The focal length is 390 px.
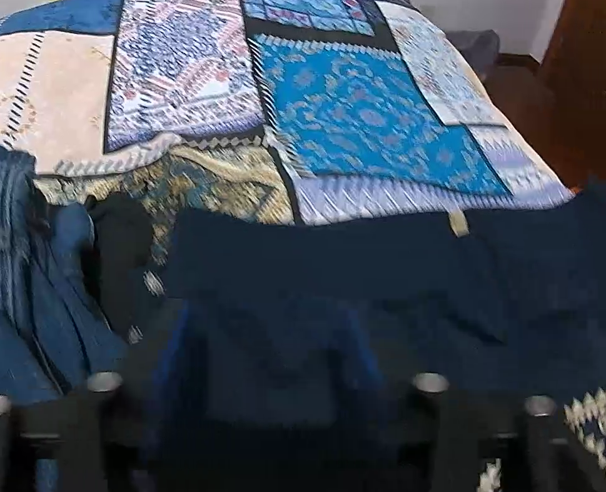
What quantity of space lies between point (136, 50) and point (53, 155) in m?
0.175

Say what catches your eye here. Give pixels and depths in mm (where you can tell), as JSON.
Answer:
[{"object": "dark navy garment", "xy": [443, 285]}, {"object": "patchwork bedcover", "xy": [331, 110], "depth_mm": 392}]

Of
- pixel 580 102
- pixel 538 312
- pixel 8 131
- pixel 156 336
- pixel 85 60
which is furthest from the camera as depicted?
pixel 580 102

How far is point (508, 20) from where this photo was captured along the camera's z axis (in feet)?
4.768

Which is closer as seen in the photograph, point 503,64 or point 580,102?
point 580,102

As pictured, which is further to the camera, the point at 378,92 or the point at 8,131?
the point at 378,92

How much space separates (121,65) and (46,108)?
0.108 meters

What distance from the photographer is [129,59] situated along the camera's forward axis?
1.225 ft

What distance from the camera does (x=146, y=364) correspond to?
84mm

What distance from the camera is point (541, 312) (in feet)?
0.711

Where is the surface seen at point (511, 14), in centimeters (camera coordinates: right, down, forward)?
(105.9, -109.0, 142.0)

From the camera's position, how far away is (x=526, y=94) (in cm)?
154.0

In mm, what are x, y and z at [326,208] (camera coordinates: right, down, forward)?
(16, -25, 261)

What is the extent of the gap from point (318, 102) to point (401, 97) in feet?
0.368

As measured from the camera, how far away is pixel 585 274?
0.762 feet

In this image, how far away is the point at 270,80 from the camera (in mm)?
389

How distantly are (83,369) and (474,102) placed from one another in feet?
1.721

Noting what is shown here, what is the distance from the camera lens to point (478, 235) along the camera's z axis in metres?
0.249
